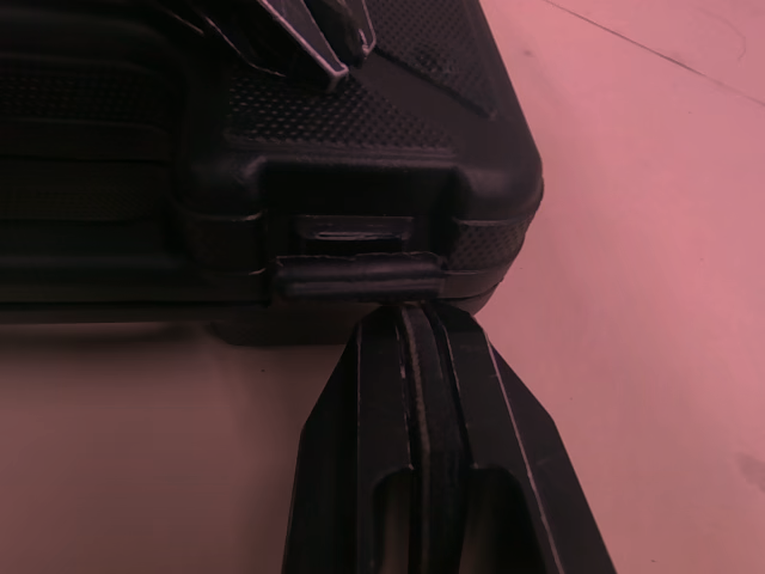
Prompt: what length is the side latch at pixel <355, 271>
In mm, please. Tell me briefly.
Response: 28 mm or so.

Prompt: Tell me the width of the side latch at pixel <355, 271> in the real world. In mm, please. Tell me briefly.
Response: Approximately 14 mm.

